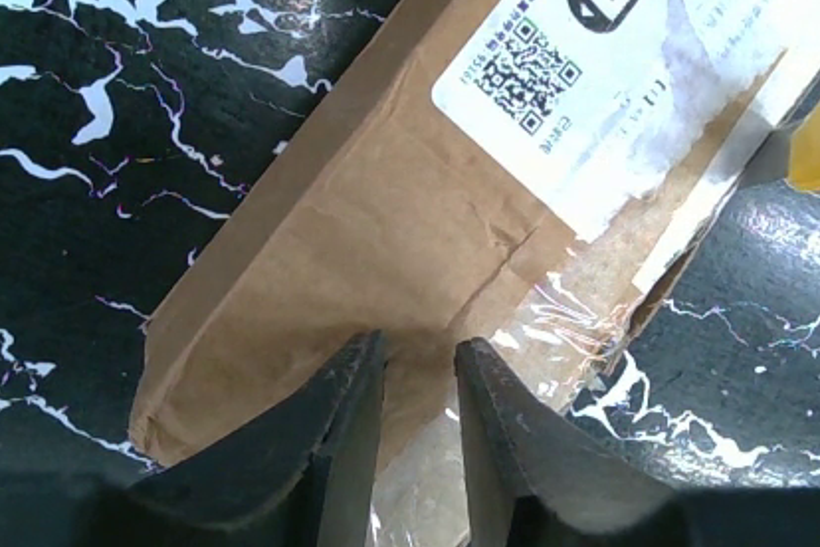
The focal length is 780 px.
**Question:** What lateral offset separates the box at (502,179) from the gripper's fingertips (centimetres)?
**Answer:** 1.7 centimetres to the right

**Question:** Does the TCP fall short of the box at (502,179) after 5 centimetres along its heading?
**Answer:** No

